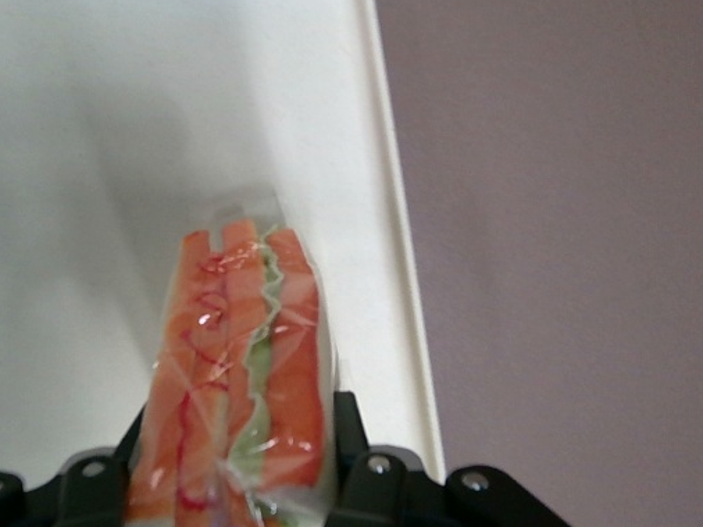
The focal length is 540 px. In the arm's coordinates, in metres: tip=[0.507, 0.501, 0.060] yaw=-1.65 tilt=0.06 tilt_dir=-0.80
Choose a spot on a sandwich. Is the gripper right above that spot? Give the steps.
Sandwich: pixel (242, 355)
Where the gripper would land: (255, 414)
Gap right in the picture ≈ -0.003 m
Gap up in the picture ≈ 0.020 m
Picture right, in the arm's axes = (cos(yaw), sin(yaw)) = (cos(-1.65), sin(-1.65)) = (-0.079, -0.997)
Picture up, in the arm's axes = (-sin(yaw), cos(yaw)) = (0.997, -0.079)
Move = gap right × picture right + gap up × picture up = -0.003 × (-0.079, -0.997) + 0.020 × (0.997, -0.079) = (0.020, 0.001) m
Goal = tip + move = (0.507, 0.501) + (0.020, 0.001) = (0.527, 0.502) m
Length of the move = √(0.020² + 0.001²) = 0.02002 m
Lined up (within 0.02 m)? 0.02002 ≥ 0.02, so no
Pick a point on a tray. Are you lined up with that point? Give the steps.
Tray: pixel (47, 104)
Where the gripper would land: (255, 414)
Gap right in the picture ≈ -0.081 m
Gap up in the picture ≈ 0.099 m
Picture right, in the arm's axes = (cos(yaw), sin(yaw)) = (cos(-1.65), sin(-1.65)) = (-0.079, -0.997)
Picture up, in the arm's axes = (-sin(yaw), cos(yaw)) = (0.997, -0.079)
Move = gap right × picture right + gap up × picture up = -0.081 × (-0.079, -0.997) + 0.099 × (0.997, -0.079) = (0.105, 0.073) m
Goal = tip + move = (0.507, 0.501) + (0.105, 0.073) = (0.612, 0.574) m
Length of the move = √(0.105² + 0.073²) = 0.128 m
Lined up (within 0.02 m)? 0.128 ≥ 0.02, so no
